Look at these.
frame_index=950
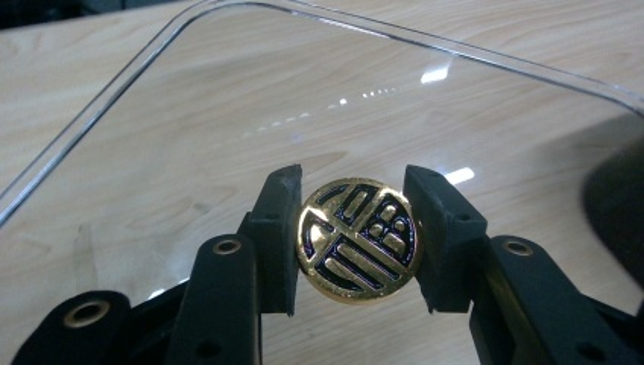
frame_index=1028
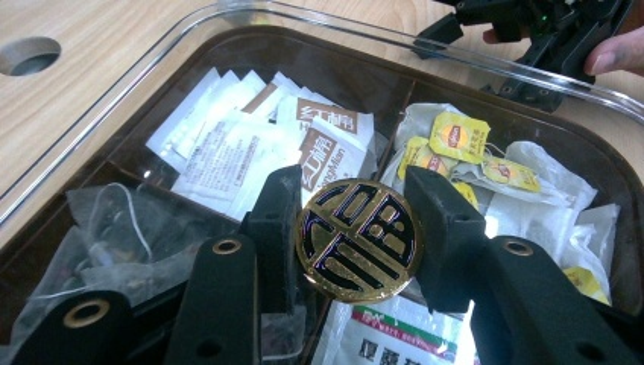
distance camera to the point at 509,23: 9.9 inches
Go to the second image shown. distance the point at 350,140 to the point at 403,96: 1.8 inches
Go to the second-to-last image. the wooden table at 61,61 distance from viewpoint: 9.5 inches
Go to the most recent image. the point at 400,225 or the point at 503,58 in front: the point at 400,225
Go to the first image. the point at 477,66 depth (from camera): 10.3 inches
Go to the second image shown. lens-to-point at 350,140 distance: 8.4 inches
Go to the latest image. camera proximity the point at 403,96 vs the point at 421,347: the point at 421,347
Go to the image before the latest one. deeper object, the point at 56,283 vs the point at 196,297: the point at 56,283
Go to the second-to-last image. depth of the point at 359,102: 9.3 inches
